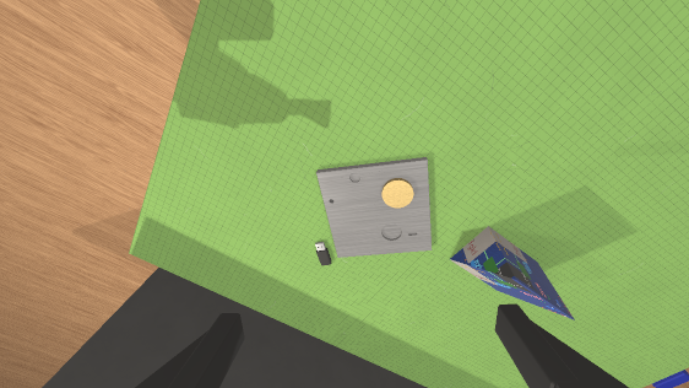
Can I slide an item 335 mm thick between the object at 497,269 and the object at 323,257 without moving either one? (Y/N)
N

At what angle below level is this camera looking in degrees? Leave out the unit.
61

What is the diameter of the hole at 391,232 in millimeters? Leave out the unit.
27

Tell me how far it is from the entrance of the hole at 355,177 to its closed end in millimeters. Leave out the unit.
4

